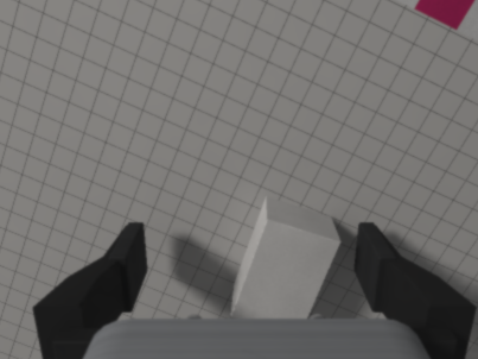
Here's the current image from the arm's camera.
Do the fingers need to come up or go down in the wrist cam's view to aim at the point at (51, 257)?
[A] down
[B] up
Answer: A
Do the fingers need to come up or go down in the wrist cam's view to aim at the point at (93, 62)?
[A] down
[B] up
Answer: B
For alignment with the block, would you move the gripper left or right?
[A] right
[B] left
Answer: A
